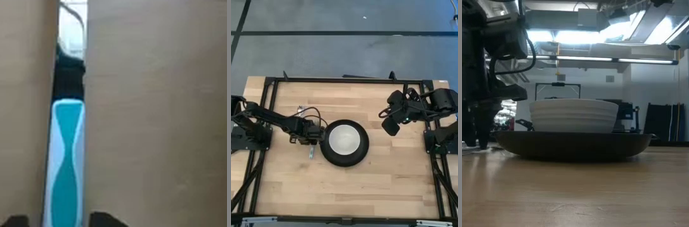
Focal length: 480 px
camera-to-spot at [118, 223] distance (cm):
10
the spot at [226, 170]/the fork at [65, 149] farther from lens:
spot at [226, 170]
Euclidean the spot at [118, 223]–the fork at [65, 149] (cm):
2
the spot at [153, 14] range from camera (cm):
11
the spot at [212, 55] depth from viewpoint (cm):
11
